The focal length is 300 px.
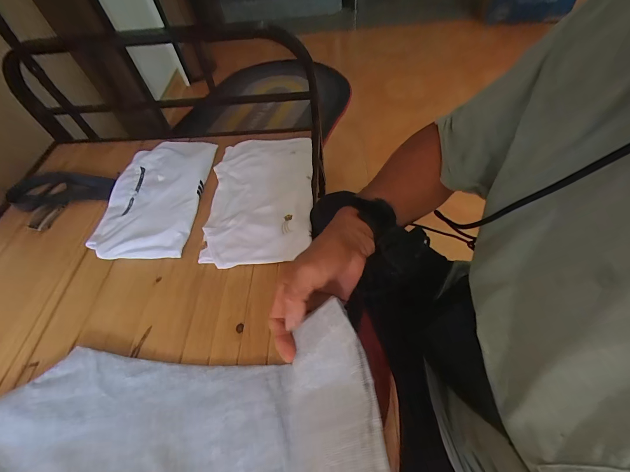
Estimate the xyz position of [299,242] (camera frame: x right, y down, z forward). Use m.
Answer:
(-0.031, 0.014, 0.597)

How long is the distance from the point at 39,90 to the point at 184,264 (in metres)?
0.690

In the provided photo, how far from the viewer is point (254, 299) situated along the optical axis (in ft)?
1.783

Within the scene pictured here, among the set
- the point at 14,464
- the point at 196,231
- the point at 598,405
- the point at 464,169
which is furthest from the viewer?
the point at 196,231

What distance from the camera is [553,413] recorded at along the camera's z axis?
0.763ft

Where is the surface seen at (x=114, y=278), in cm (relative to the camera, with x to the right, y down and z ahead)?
(-39.7, 8.5, 58.9)

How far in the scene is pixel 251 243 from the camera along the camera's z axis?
23.98 inches

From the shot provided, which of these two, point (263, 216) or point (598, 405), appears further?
point (263, 216)

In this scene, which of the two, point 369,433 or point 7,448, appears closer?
point 369,433

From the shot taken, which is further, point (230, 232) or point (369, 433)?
point (230, 232)

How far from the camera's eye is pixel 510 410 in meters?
0.271

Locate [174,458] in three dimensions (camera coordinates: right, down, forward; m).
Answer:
(-0.198, 0.314, 0.419)

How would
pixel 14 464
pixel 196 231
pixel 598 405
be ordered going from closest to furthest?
pixel 598 405 → pixel 14 464 → pixel 196 231

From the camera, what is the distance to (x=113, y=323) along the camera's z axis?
0.543 metres

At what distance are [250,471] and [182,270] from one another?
363mm

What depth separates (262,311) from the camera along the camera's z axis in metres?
0.526

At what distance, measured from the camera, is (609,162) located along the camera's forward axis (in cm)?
18.4

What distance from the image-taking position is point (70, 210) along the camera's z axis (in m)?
0.666

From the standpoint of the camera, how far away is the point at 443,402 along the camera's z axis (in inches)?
13.96

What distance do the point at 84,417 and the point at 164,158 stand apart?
561 millimetres

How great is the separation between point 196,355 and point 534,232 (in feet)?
1.681

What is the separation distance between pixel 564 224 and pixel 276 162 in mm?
595
